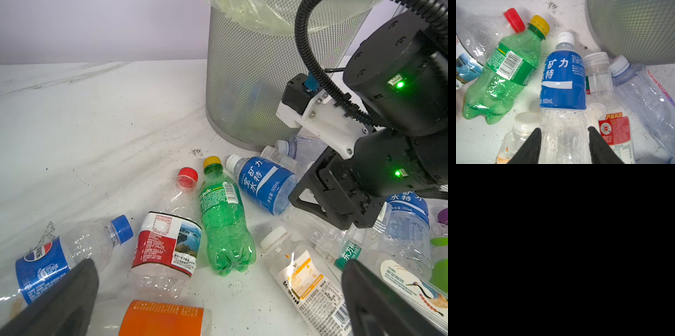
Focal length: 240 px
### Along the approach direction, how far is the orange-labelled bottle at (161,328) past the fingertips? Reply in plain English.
To be level with the orange-labelled bottle at (161,328), the gripper must still advance 6.9 centimeters.

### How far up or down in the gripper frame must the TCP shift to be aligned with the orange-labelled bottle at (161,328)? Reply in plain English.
In the end effector's frame, the orange-labelled bottle at (161,328)'s up/down displacement from the approach line is 17.1 centimeters down.

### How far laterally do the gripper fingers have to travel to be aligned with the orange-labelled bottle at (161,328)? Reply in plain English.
The arm's lateral step to align the jaws with the orange-labelled bottle at (161,328) is 5.6 centimeters to the left.

